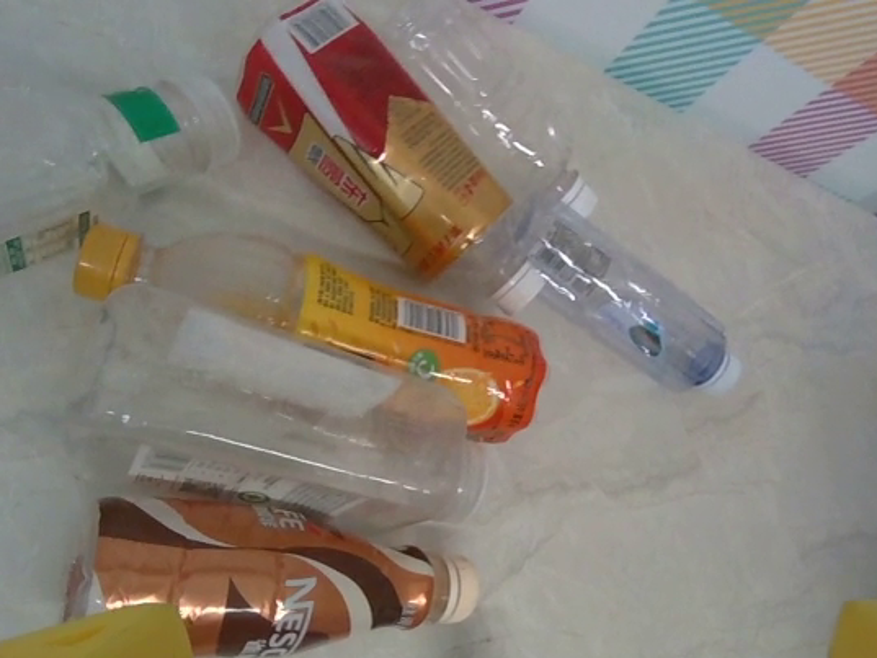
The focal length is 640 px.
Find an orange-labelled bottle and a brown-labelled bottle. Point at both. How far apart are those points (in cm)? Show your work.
Orange-labelled bottle: pixel (366, 327), depth: about 27.7 cm
Brown-labelled bottle: pixel (252, 596), depth: about 22.7 cm
Offset across the image: about 10.6 cm
Depth offset = 27.7 - 22.7 = 5.0 cm
Distance = sqrt(offset across the image^2 + depth offset^2) = sqrt(10.6^2 + 5.0^2) = 11.7 cm
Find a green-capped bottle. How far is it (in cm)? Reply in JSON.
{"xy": [106, 146], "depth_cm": 25.2}
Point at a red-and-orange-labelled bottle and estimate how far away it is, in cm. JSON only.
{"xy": [376, 139], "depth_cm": 30.6}
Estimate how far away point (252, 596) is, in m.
0.23
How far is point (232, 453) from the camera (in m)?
0.21
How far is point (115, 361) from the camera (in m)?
0.20
